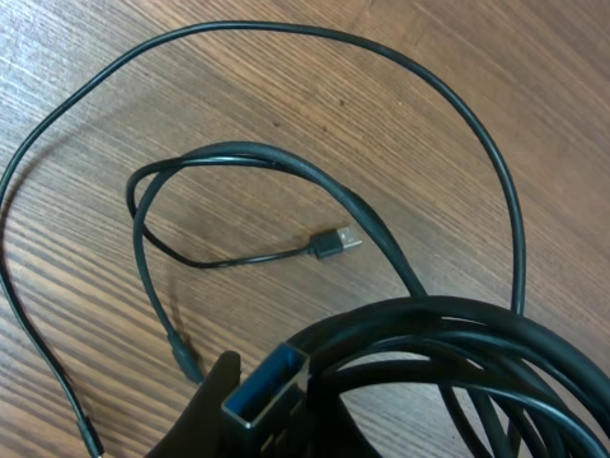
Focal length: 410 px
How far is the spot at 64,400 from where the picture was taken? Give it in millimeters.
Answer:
I'd say 210 mm.
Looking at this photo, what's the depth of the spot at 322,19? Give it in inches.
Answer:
The depth is 9.3 in.
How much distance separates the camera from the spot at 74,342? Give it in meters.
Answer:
Looks like 0.210 m.
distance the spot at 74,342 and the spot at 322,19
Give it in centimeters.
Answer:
Around 22.6 cm.
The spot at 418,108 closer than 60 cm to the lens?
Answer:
yes
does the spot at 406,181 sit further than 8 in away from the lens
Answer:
yes
